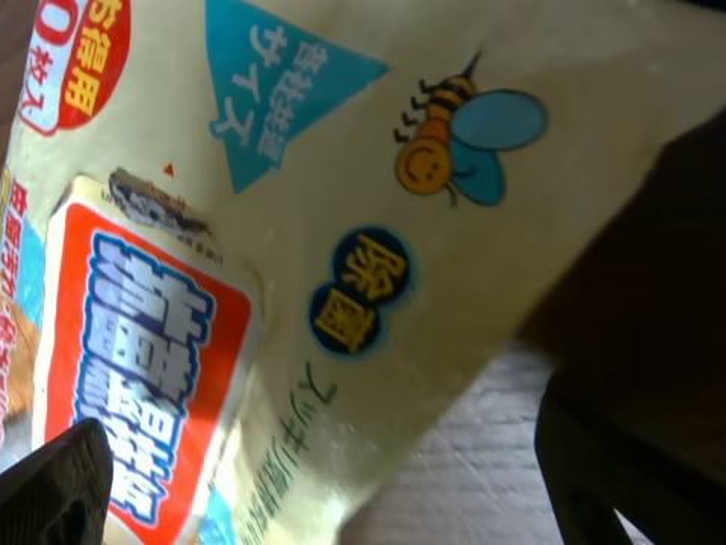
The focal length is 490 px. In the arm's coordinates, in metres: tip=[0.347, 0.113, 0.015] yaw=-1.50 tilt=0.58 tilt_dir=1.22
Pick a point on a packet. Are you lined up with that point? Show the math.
Packet: pixel (401, 144)
Where the gripper would land: (338, 422)
Error right in the image ≈ 0.010 m
Error up in the image ≈ 0.057 m
Image right, in the arm's axes = (cos(yaw), sin(yaw)) = (cos(-1.50), sin(-1.50)) = (0.071, -0.997)
Image up, in the arm's axes = (-sin(yaw), cos(yaw)) = (0.997, 0.071)
Move = error right * image right + error up * image up = 0.010 * (0.071, -0.997) + 0.057 * (0.997, 0.071) = (0.058, -0.006) m
Goal = tip + move = (0.347, 0.113) + (0.058, -0.006) = (0.405, 0.107) m
Length of the move = sqrt(0.058^2 + (-0.006)^2) = 0.058 m
Lined up (within 0.02 m)? 0.058 >= 0.02, so no
